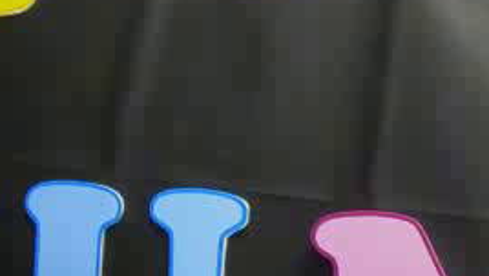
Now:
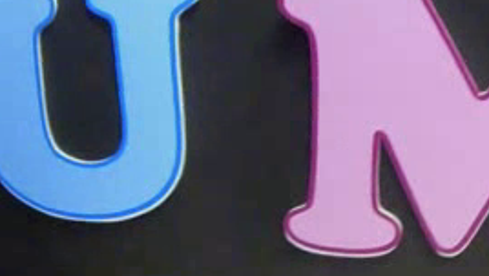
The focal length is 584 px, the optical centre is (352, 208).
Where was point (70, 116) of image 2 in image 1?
out of view
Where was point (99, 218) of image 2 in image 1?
out of view
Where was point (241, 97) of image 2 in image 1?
out of view
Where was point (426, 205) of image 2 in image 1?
out of view
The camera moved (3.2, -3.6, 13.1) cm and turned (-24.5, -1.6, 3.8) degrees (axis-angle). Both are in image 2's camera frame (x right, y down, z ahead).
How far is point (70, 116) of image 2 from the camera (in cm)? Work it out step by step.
In image 1: out of view, so can't triangulate
Estimated depth ~ 61.0 cm
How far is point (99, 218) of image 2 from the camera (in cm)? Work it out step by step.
In image 1: out of view, so can't triangulate
Estimated depth ~ 63.7 cm
